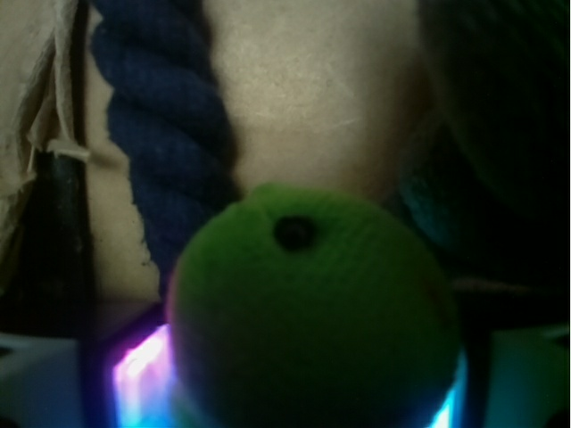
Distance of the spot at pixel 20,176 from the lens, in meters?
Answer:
I'd estimate 0.051 m.
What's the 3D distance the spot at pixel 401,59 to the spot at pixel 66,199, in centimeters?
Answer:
It comes to 6.7 cm.
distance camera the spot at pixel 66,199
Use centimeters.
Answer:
About 5.5 cm.
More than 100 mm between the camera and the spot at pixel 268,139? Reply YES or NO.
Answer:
NO
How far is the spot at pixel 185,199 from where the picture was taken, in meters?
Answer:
Depth: 0.046 m.
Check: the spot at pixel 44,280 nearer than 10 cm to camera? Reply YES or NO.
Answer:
YES
